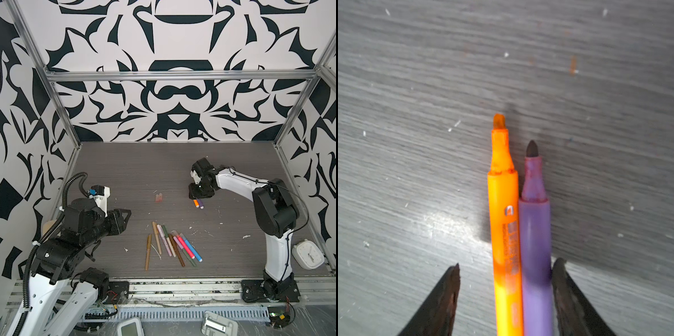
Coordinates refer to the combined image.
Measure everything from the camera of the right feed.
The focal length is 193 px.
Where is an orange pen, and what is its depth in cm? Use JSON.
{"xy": [503, 224], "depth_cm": 9.2}
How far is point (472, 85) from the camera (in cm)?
9.8
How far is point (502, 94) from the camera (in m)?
0.096
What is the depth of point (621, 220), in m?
0.095
